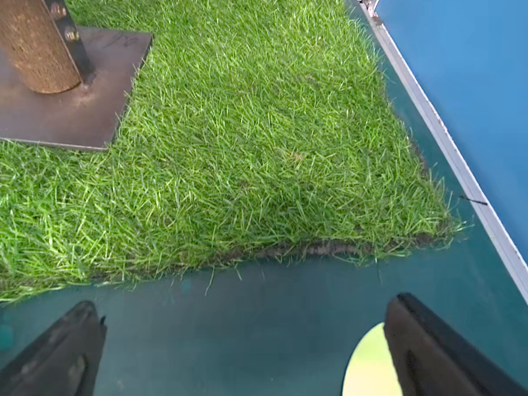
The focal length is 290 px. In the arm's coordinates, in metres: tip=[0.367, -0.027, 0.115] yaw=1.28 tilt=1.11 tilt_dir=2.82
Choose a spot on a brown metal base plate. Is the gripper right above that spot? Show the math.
Brown metal base plate: pixel (20, 104)
Where the gripper would land: (234, 356)
Offset right in the picture ~ -0.188 m
Offset up in the picture ~ 0.168 m
Picture right, in the arm's axes = (cos(yaw), sin(yaw)) = (cos(1.28), sin(1.28)) = (0.287, 0.958)
Picture up, in the arm's axes = (-sin(yaw), cos(yaw)) = (-0.958, 0.287)
Move = offset right * picture right + offset up * picture up = -0.188 * (0.287, 0.958) + 0.168 * (-0.958, 0.287) = (-0.215, -0.132) m
Target = tip + move = (0.367, -0.027) + (-0.215, -0.132) = (0.152, -0.159) m
Length of the move = sqrt((-0.215)**2 + (-0.132)**2) = 0.252 m
Lined up (within 0.02 m)? 0.252 >= 0.02, so no
